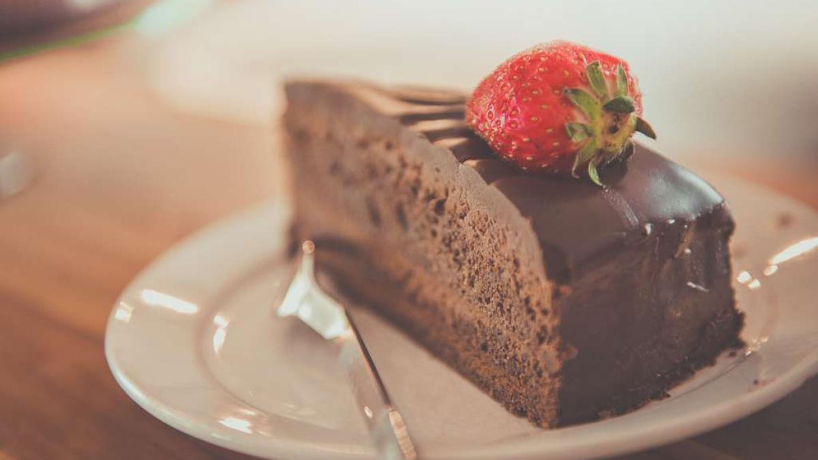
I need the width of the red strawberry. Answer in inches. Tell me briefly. Around 1 inch across.
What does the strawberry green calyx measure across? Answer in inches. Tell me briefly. That'd be about 1 inch.
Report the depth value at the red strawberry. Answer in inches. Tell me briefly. 10 inches or so.
